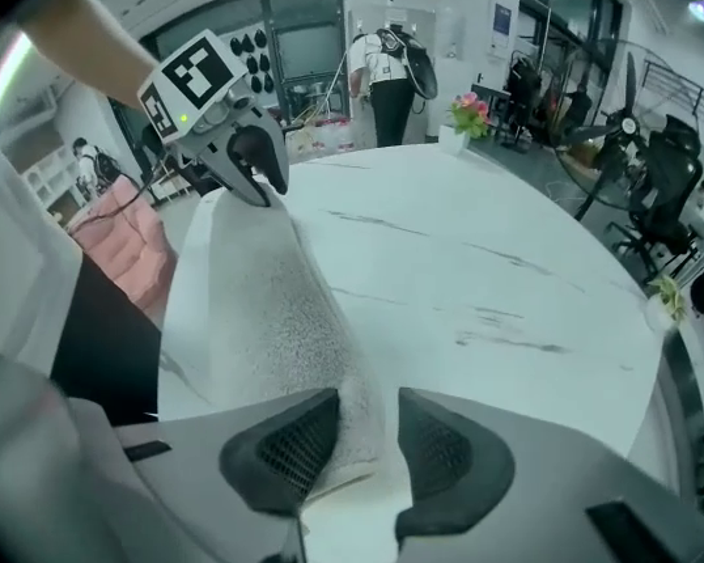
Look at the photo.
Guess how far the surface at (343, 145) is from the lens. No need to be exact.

220cm.

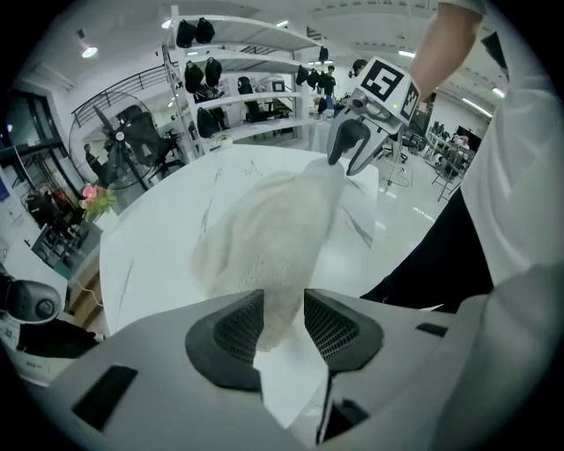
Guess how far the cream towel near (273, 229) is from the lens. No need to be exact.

21cm.

